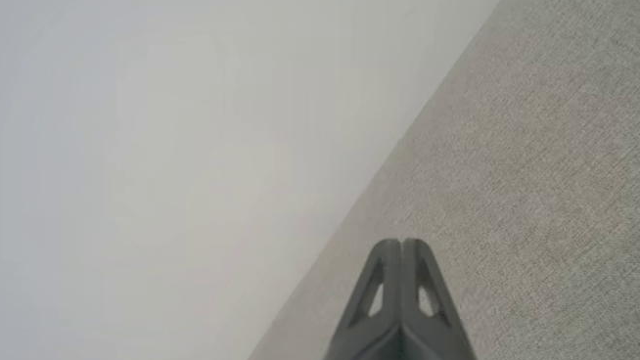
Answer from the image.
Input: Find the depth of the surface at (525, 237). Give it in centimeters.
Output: About 20.7 centimeters from the camera.
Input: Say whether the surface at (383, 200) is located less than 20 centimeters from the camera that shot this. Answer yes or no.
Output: No
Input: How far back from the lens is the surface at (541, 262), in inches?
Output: I'd estimate 7.5 inches.
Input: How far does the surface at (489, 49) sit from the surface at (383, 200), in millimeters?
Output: About 145 millimeters.
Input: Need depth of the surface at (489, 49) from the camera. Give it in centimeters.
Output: 32.7 centimeters from the camera.
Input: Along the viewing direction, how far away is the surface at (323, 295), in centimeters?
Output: 42.7 centimeters from the camera.
